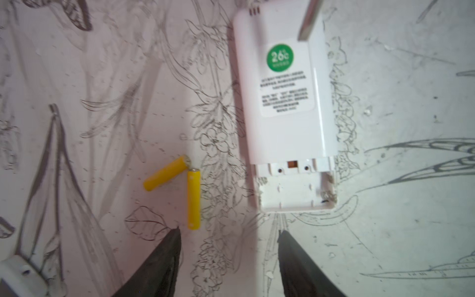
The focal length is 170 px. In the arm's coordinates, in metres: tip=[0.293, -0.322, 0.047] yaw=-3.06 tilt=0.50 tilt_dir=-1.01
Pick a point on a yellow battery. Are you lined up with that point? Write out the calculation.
Yellow battery: pixel (193, 173)
Going straight down, the gripper lands at: (238, 213)
Gap right in the image ≈ -0.033 m
Gap up in the image ≈ 0.030 m
Image right, in the arm's axes = (cos(yaw), sin(yaw)) = (cos(-3.06), sin(-3.06)) = (-0.997, -0.082)
Image up, in the arm's axes = (-sin(yaw), cos(yaw)) = (0.082, -0.997)
Move = gap right · image right + gap up · image up = -0.033 · (-0.997, -0.082) + 0.030 · (0.082, -0.997) = (0.035, -0.027) m
Goal = tip + move = (0.293, -0.322) + (0.035, -0.027) = (0.328, -0.349) m
Length of the move = √(0.035² + (-0.027)²) = 0.044 m
Lined up (within 0.02 m)? 0.044 ≥ 0.02, so no
